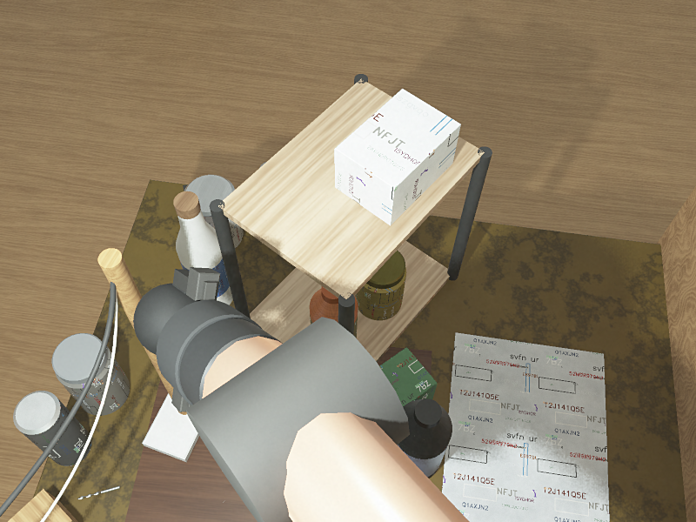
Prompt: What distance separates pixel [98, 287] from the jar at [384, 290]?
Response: about 112.4 cm

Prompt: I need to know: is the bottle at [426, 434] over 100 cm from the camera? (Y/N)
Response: N

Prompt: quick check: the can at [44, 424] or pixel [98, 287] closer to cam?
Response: the can at [44, 424]

